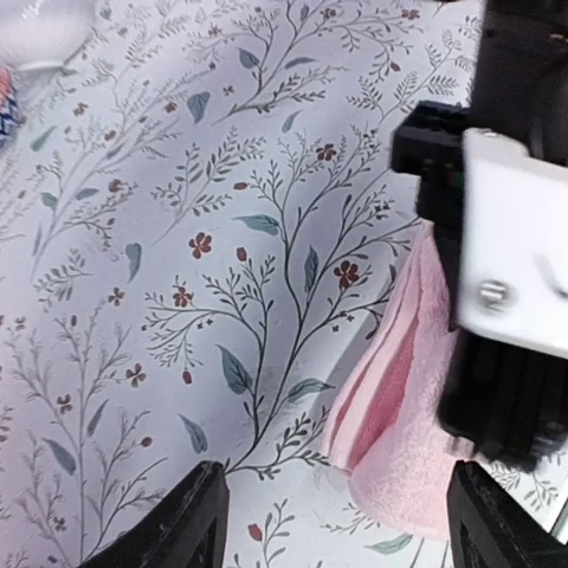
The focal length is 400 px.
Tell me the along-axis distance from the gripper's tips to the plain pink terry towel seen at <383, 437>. 6.3 cm
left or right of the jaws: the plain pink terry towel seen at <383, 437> right
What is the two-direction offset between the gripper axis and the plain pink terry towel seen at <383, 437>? 2.1 cm to the right and 5.2 cm down
